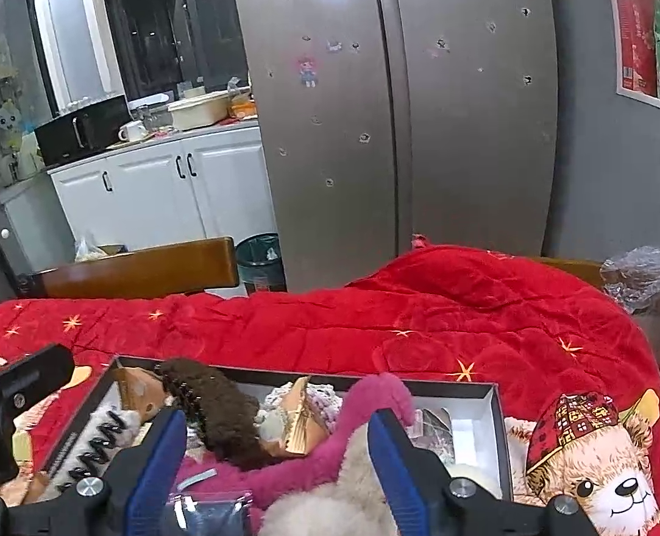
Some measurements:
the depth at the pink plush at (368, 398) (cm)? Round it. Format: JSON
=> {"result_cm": 20}
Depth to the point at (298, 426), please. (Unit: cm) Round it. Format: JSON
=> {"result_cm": 19}
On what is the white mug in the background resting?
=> The white mug is resting on the kitchen counter, next to the black appliance.
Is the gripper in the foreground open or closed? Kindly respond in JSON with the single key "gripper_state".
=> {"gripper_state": "open"}
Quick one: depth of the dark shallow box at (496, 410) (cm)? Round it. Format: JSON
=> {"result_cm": 22}
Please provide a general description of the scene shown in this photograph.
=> A shallow box holding plush items and assorted small articles rests on a red, star-patterned cloth with a cartoon bear on it. Behind it are a large metallic refrigerator and white kitchen cabinets, with a black appliance and other items on the counter. Parts of a black and blue gripper are visible in the foreground.
